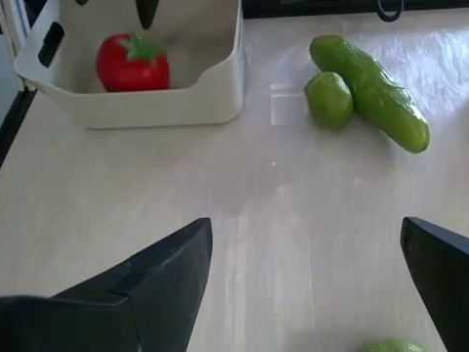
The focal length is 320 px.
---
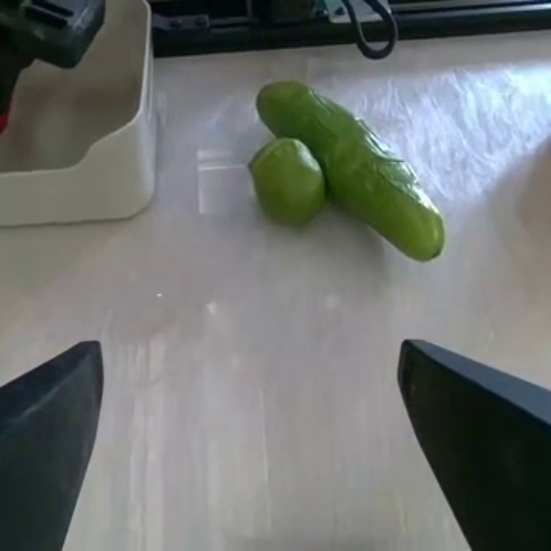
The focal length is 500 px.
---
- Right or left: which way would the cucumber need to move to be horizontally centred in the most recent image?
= left
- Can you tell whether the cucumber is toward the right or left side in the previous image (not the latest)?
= right
